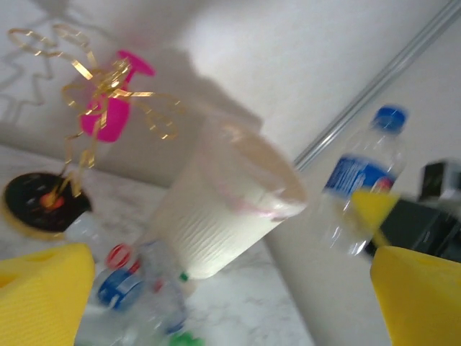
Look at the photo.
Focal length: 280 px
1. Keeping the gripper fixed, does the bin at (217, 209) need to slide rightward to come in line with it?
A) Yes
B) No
A
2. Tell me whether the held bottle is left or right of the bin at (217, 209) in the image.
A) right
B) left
A
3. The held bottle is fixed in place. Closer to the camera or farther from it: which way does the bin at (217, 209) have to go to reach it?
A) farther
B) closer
B
